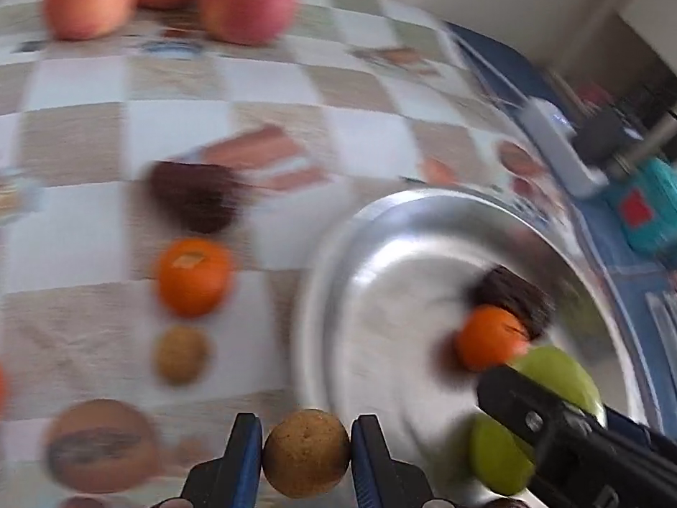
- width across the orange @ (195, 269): 0.03 m
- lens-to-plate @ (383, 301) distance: 0.23 m
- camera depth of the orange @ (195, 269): 0.18 m
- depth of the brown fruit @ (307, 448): 0.11 m
